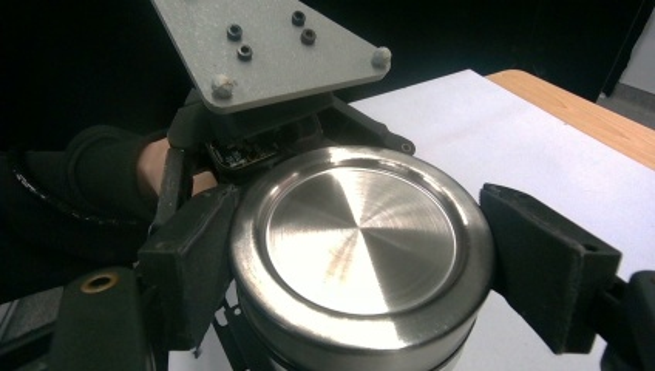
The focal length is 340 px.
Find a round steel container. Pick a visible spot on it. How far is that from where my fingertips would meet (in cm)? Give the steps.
Where the fingertips would meet: at (353, 211), depth: about 11.2 cm
Round steel container: at (362, 249), depth: about 8.0 cm
Ahead = object depth - fingertip depth = 8.0 - 11.2 = -3.2 cm
Right of the fingertips: about 0.0 cm
Down from the fingertips: about 0.7 cm
Straight-line distance = sqrt(ahead^2 + right^2 + down^2) = sqrt((-3.2)^2 + 0.0^2 + 0.7^2) = 3.3 cm
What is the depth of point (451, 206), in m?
0.09
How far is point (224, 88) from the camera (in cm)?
9.3
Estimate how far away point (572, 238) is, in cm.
6.6
